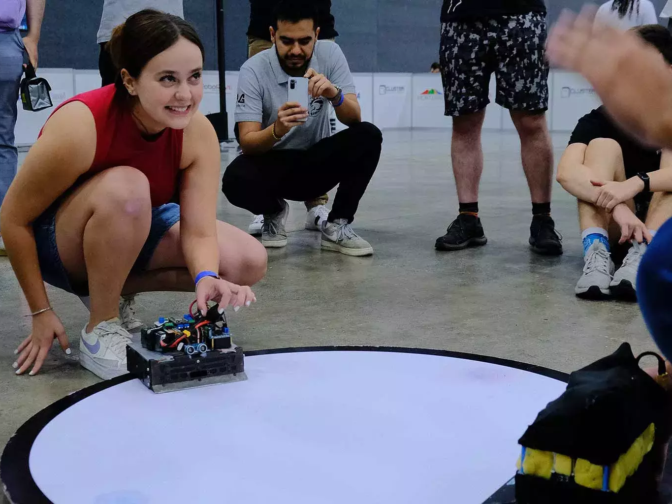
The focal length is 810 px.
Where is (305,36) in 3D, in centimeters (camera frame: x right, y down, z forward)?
(-10, -75, 284)

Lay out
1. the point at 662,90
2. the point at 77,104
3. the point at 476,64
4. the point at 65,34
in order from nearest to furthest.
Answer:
the point at 662,90, the point at 77,104, the point at 476,64, the point at 65,34

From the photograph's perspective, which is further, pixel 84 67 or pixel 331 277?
pixel 84 67

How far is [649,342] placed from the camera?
1.89 metres

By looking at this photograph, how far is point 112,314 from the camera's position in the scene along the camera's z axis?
67.9 inches

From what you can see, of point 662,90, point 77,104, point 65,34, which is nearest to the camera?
point 662,90

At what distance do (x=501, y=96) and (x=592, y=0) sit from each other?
16.9 feet

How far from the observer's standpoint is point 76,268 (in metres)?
1.75

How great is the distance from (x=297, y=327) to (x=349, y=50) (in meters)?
11.0

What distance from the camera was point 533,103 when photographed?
287cm

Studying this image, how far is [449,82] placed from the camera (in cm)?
301

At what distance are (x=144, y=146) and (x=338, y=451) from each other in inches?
32.4

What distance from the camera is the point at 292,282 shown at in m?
2.50

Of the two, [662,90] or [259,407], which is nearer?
[662,90]

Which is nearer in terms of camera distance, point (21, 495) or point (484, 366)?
point (21, 495)

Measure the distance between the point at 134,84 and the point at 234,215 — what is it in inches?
89.4

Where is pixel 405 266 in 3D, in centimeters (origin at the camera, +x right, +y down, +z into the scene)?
(23, 5, 271)

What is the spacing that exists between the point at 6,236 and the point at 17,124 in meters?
6.93

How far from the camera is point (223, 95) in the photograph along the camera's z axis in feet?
22.9

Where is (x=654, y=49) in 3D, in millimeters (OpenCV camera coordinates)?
(298, -190, 773)

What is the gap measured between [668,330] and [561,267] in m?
1.92

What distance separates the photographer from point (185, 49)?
1572 millimetres

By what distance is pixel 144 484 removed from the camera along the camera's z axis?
1.08m
